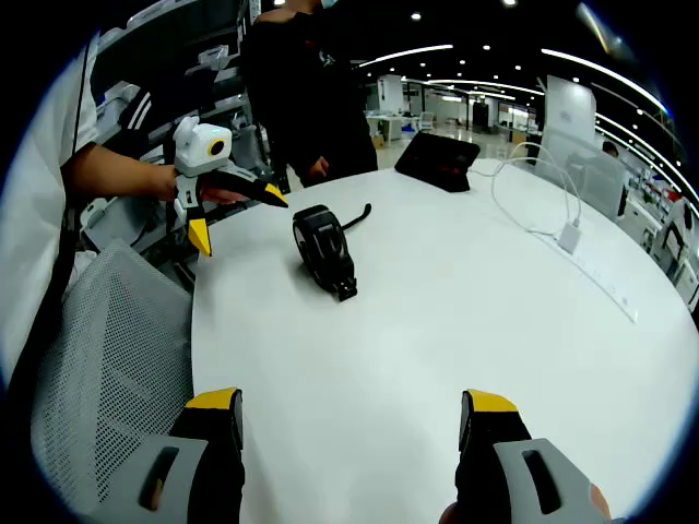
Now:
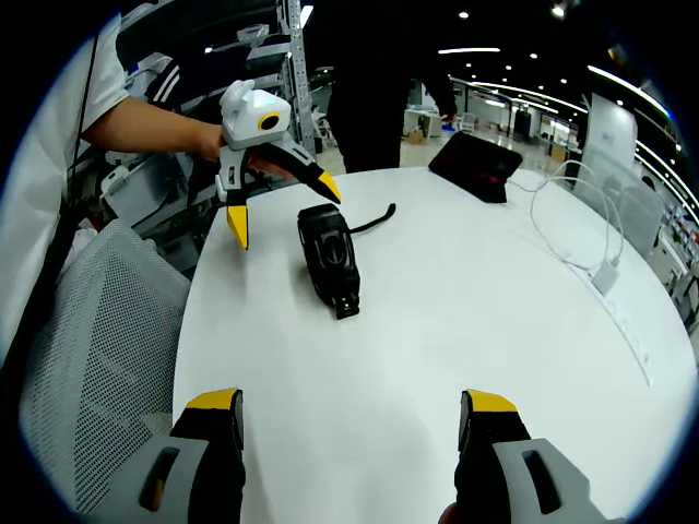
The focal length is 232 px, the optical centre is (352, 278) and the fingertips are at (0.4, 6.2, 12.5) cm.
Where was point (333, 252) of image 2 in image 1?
[331, 242]
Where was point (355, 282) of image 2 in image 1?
[350, 267]
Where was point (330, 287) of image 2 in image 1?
[330, 274]
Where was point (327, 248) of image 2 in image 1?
[324, 239]
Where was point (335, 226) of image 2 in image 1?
[329, 221]
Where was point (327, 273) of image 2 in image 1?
[325, 262]
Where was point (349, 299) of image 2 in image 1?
[347, 282]
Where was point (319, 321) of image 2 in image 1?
[322, 305]
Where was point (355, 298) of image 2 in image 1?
[352, 281]
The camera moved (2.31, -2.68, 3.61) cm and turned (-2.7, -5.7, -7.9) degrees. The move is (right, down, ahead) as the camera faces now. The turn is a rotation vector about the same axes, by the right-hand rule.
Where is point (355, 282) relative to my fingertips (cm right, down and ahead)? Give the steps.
In image 1: (350, 267)
Lens distortion: small
With the camera's turn undone = (350, 267) rotated by (2.7, 5.7, 7.9) degrees = (375, 257)
Parallax in y = 257 - 282 = -25 px
Pixels from centre = 257 - 278 = -21 px
Depth = (focal length * move down - pixels from centre * move ahead) / parallax = (232 * (-2.68) - (-21) * 3.61) / (-25) = (-621.76 - (-75.81)) / (-25) = -545.95 / (-25) = 21.8 cm
Right of the camera = (x - centre x) * depth / focal length = (355 - 352) * 21.8 / 232 = 0.3 cm
Down from the camera = (y - centre y) * depth / focal length = (282 - 278) * 21.8 / 232 = 0.4 cm
Offset = (right, down, depth) - fingertips = (0.3, 0.4, 21.8) - (0.4, 6.2, 12.5) = (-0.1, -5.8, 9.3) cm
If I closed now, would that point be between the fingertips? no
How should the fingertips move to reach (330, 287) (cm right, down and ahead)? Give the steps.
In image 1: (330, 274)
Lens distortion: small
With the camera's turn undone = (330, 274) rotated by (2.7, 5.7, 7.9) degrees = (355, 262)
Parallax in x = 355 - 330 = 25 px
Pixels from centre = 355 - 352 = 3 px
Depth = (focal length * move right - pixels from centre * move ahead) / parallax = (232 * 2.31 - 3 * 3.61) / 25 = (535.92 - 10.83) / 25 = 525.09 / 25 = 21.0 cm
Right of the camera = (x - centre x) * depth / focal length = (330 - 352) * 21.0 / 232 = -2.0 cm
Down from the camera = (y - centre y) * depth / focal length = (287 - 278) * 21.0 / 232 = 0.8 cm
Offset = (right, down, depth) - fingertips = (-2.0, 0.8, 21.0) - (0.4, 6.2, 12.5) = (-2.4, -5.4, 8.5) cm
If I closed now, would that point be between the fingertips? no
